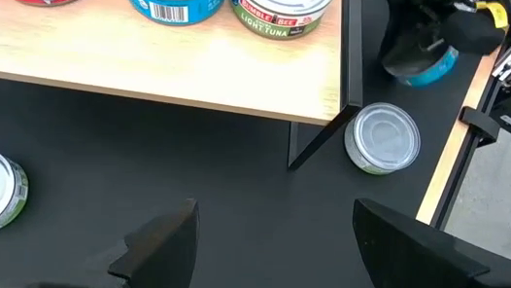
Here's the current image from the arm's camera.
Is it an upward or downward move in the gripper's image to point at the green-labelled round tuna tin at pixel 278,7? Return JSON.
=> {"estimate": "up"}
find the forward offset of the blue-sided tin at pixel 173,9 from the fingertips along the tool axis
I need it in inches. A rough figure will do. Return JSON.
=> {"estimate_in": 6}
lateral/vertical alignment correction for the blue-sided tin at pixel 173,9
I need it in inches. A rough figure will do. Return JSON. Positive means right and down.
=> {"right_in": -3, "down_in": -3}
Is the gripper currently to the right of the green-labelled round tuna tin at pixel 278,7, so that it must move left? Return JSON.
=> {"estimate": false}
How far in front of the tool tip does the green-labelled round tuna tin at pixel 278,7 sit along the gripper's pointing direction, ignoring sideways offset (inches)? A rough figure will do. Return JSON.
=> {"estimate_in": 6}
